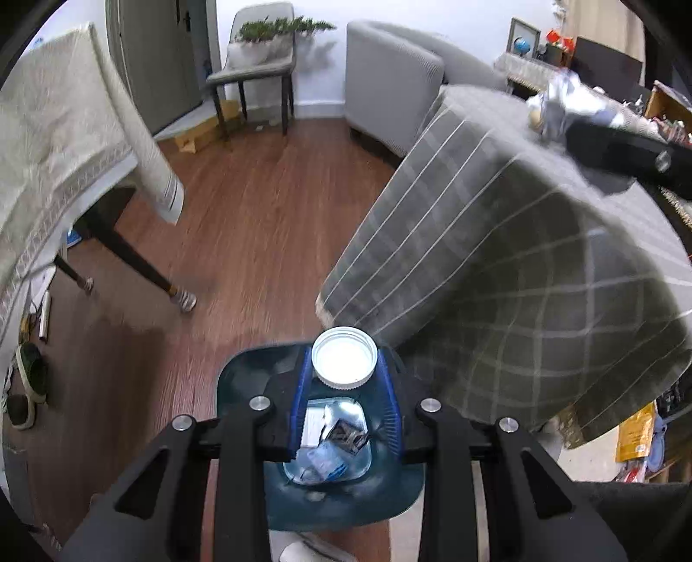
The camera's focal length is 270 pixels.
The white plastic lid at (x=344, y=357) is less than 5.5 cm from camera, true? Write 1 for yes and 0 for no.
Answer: 0
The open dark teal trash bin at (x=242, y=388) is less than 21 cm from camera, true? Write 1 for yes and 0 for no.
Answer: 0
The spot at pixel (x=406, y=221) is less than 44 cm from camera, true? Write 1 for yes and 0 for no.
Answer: 1
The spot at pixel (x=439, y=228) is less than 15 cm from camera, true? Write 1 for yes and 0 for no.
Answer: 0
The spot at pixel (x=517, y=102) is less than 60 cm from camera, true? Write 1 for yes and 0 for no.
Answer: 1
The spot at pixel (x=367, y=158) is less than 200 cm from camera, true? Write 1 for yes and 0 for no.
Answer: 1
